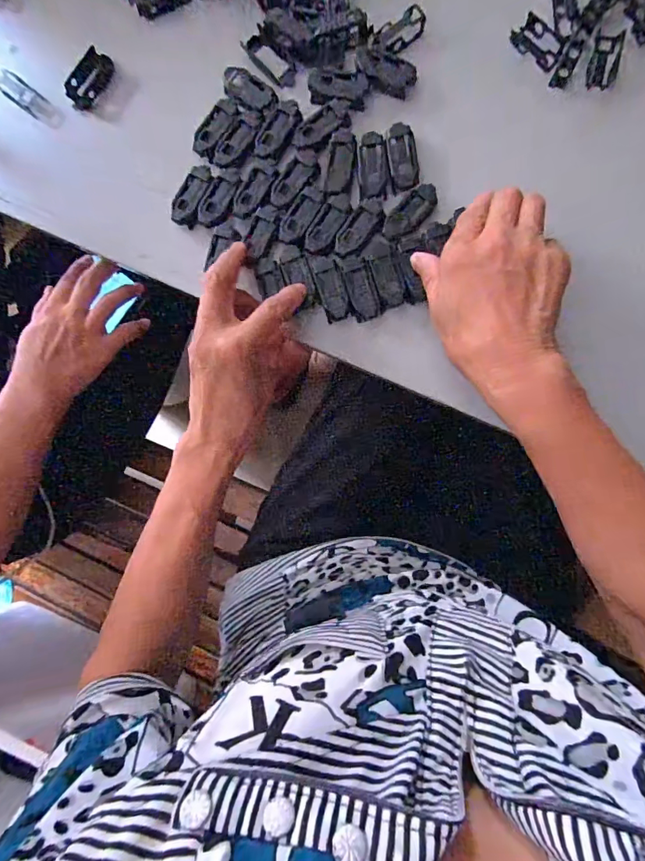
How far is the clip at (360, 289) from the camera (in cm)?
34.6
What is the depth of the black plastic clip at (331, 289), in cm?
34.9
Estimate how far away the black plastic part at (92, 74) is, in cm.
38.1
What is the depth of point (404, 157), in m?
0.340
